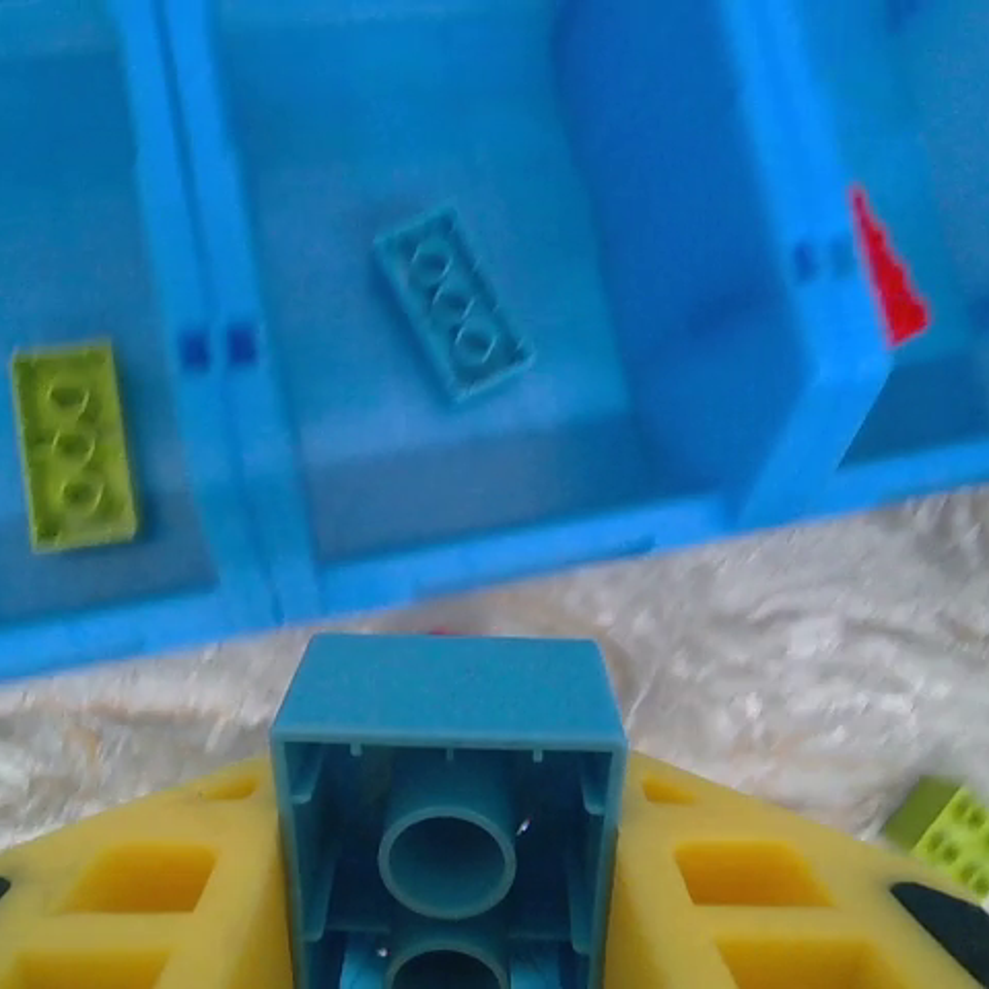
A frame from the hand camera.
(1) Is it correct to say that the lime brick at [75, 444] sits nearer to the camera than the light-blue brick at [450, 722]?
Options: no | yes
Solution: no
(2) After applying np.flipud to the image, which would appear lower, the lime brick at [75, 444] or the light-blue brick at [450, 722]?
Options: the lime brick | the light-blue brick
Solution: the lime brick
(3) From the camera's view, which side of the light-blue brick at [450, 722] should I push, left or right, to slide it toward the lime brick at [75, 444]?
Options: left | right
Solution: right
(4) Which direction should a lid resting on the light-blue brick at [450, 722] be shifted in the image to cover the lime brick at [75, 444] instead, left or right?
Options: left | right
Solution: left
(5) If the gripper always grabs whichever remaining object is closest to the camera, would it grab the light-blue brick at [450, 722] earlier than the lime brick at [75, 444]?
Options: no | yes
Solution: yes
